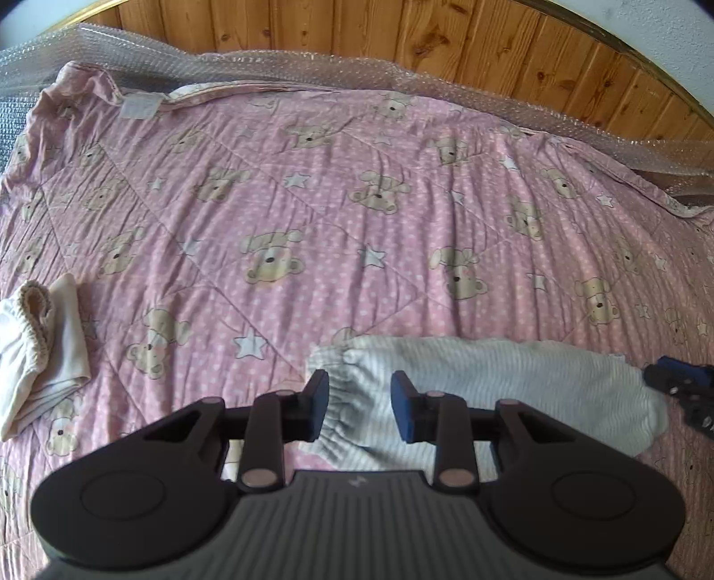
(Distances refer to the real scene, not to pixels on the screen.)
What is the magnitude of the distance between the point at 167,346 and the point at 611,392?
376 mm

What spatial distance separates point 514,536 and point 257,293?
263mm

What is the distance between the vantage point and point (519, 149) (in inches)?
16.06

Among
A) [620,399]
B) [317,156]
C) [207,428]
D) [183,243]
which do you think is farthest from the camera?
[317,156]

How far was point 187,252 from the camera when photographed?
28.9 cm

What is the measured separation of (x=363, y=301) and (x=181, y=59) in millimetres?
434

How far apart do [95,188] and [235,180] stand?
21.8 centimetres

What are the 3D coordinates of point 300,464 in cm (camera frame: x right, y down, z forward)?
(-4.0, 10.9, 20.8)

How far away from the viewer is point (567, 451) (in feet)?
0.20

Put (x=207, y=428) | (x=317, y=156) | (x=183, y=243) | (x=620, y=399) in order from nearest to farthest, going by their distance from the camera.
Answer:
1. (x=207, y=428)
2. (x=620, y=399)
3. (x=183, y=243)
4. (x=317, y=156)

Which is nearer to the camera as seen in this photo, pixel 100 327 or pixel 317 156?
pixel 100 327

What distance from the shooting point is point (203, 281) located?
277 millimetres

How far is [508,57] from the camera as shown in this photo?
1.125 ft

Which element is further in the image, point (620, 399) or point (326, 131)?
point (326, 131)

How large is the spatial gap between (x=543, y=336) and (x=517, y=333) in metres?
0.03

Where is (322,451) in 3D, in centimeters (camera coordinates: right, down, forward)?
(-2.5, 9.9, 21.0)

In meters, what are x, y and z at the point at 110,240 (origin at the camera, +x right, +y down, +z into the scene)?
(-0.275, -0.072, 0.289)

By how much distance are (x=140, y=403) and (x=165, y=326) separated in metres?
0.07

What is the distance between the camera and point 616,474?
0.05m

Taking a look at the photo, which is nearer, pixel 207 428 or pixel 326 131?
pixel 207 428

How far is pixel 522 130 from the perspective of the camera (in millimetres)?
429

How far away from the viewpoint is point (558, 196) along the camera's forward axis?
1.230ft

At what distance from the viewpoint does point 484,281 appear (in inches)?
11.80
